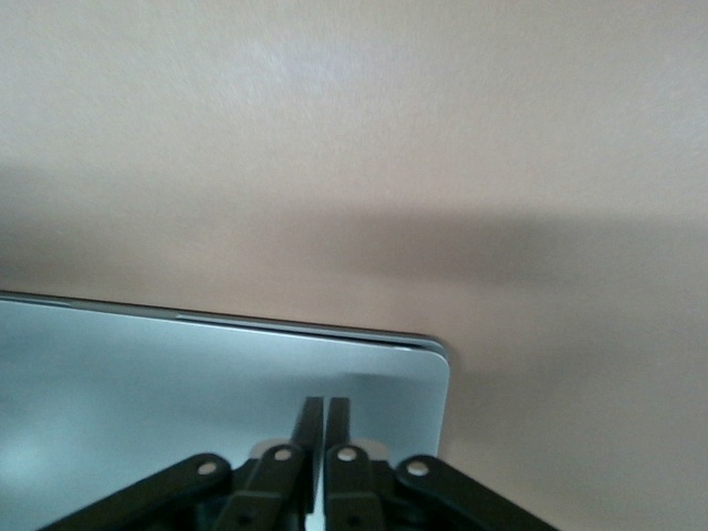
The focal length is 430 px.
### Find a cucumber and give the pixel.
No cucumber in view, so I can't say.

### How far does the camera sit from pixel column 389, row 402? Tell me briefly.
Approximately 20.0 cm.

### Out of the lid at column 166, row 376 and pixel column 384, row 94, which one is the farther away? Tell me briefly.
The lid at column 166, row 376, by depth.

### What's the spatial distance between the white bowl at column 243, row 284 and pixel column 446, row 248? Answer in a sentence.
This photo doesn't show any white bowl.

